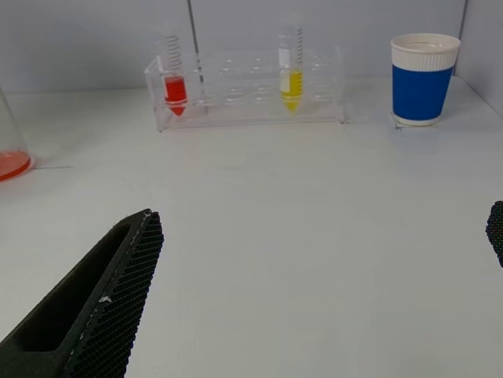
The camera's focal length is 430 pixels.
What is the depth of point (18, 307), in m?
0.307
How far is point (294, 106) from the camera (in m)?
0.546
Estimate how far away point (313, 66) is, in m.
0.653
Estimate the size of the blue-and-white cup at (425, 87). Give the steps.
Actual size ≈ 11.0 cm
Edge pixels: (425, 33), (425, 125)
Size in pixels = 125 - 33 = 92 px
